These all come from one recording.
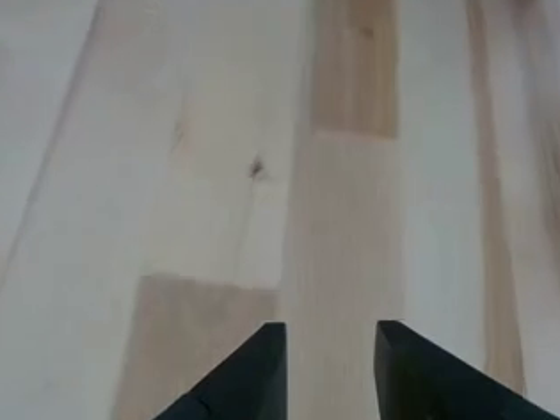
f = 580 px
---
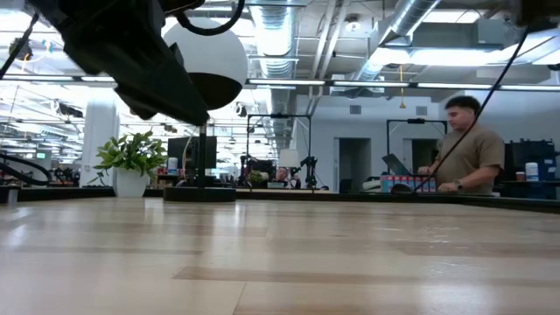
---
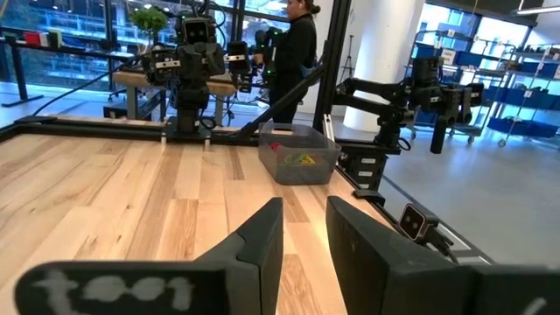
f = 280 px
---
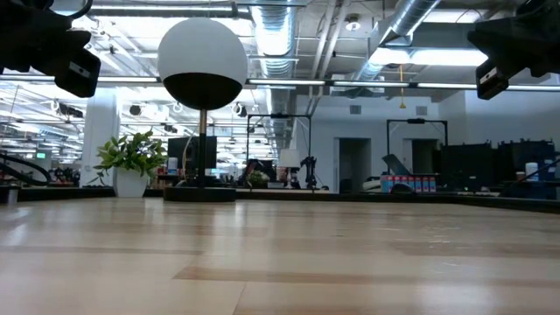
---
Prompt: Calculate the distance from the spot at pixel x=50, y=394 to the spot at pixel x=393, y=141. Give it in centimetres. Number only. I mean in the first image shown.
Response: 15.8

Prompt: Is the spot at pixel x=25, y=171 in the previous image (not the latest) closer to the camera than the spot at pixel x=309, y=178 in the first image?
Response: no

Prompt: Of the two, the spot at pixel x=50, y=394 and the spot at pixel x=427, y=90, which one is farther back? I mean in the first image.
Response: spot at pixel x=427, y=90

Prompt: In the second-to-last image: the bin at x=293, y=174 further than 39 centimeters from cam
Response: yes

